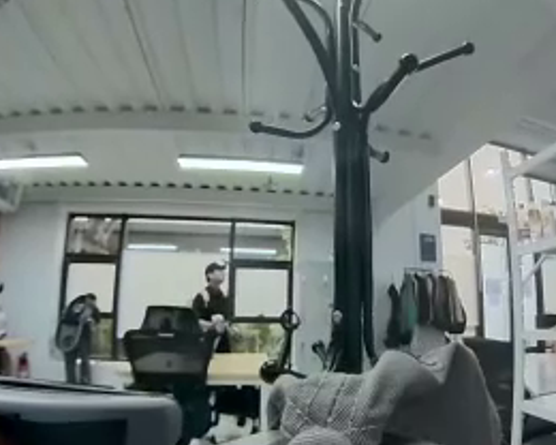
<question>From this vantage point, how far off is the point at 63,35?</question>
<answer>196 cm</answer>
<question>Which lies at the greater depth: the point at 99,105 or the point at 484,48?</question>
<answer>the point at 99,105</answer>
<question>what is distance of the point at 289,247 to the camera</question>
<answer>456 cm</answer>
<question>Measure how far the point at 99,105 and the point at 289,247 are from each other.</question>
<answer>289 cm</answer>
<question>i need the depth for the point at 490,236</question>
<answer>437 cm</answer>
